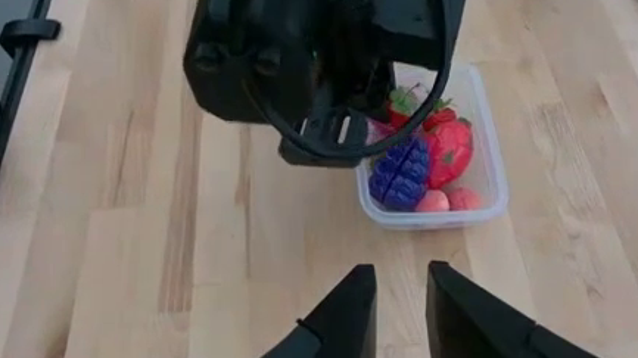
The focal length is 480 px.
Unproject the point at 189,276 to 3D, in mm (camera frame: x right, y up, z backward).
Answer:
(-107, -81, -399)

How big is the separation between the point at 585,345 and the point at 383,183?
0.679 feet

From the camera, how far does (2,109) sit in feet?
1.631

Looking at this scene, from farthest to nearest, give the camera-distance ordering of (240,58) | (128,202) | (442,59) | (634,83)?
(634,83), (128,202), (442,59), (240,58)

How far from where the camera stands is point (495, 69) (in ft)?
1.689

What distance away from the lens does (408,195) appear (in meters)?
0.382

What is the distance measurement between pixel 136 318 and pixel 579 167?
1.387 ft

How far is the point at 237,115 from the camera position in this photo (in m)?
0.238

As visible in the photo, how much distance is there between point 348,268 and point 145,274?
170mm

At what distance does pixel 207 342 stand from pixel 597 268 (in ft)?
1.092

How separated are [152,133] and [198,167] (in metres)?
0.064

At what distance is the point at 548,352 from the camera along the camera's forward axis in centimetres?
6.1

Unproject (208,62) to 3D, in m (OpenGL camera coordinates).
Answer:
(-0.046, 0.049, -0.208)

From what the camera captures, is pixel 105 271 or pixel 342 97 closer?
pixel 342 97

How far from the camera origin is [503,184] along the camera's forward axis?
37.4 cm

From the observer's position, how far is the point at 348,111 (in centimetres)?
29.7

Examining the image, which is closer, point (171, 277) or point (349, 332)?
point (349, 332)

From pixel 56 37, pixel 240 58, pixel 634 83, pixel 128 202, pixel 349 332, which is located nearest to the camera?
pixel 349 332

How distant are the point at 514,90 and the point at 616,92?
0.113 metres

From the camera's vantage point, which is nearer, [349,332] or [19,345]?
[349,332]

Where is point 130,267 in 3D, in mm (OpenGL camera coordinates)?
(-157, -75, -405)

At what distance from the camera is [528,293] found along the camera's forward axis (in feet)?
1.248

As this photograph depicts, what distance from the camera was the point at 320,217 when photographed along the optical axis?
1.394 feet
